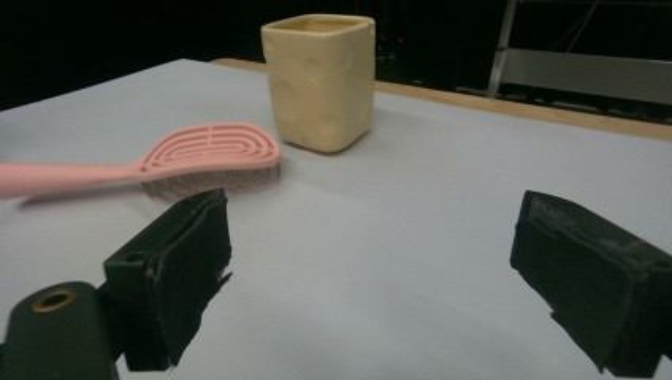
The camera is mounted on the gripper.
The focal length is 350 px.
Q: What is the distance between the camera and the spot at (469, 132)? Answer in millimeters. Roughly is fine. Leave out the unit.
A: 359
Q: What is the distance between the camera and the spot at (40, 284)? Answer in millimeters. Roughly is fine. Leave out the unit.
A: 215
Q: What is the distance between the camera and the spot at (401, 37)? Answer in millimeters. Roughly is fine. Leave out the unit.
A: 1822
